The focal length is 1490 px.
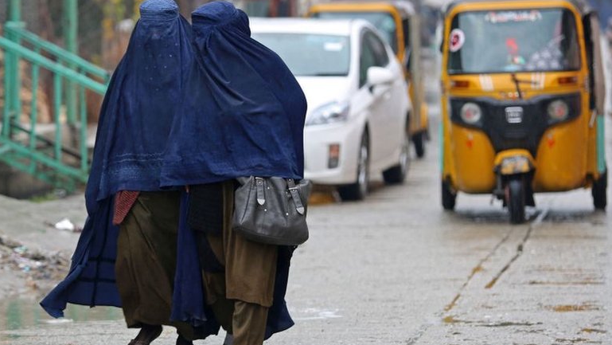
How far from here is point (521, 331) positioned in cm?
733

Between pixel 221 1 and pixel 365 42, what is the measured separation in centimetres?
878

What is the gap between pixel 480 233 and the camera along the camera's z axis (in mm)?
11625

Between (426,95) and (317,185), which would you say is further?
(426,95)

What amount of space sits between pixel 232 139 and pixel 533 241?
5.11m

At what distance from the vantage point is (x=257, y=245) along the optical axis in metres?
6.24

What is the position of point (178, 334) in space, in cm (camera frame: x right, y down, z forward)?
(-56, 71, 653)

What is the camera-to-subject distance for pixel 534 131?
1187 centimetres

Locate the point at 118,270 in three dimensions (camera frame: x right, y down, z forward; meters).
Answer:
(-0.81, 0.42, 6.41)

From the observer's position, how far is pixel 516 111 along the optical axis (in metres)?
11.9

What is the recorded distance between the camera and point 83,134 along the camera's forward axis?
45.9 feet

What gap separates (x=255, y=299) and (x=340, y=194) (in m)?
8.21

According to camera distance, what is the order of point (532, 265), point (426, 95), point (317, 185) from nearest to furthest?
point (532, 265), point (317, 185), point (426, 95)

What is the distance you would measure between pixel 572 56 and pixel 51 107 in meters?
8.65

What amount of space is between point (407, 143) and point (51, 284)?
7.86 m

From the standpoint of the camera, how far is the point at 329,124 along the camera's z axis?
44.4 ft

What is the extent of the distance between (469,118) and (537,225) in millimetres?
1030

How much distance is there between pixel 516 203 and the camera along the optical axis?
11867 millimetres

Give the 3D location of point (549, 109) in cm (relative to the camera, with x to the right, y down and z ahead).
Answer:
(195, -50, 1191)

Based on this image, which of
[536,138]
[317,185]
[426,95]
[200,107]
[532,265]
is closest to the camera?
[200,107]

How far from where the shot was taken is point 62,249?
405 inches

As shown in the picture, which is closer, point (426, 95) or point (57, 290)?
point (57, 290)

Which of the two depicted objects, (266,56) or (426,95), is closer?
(266,56)
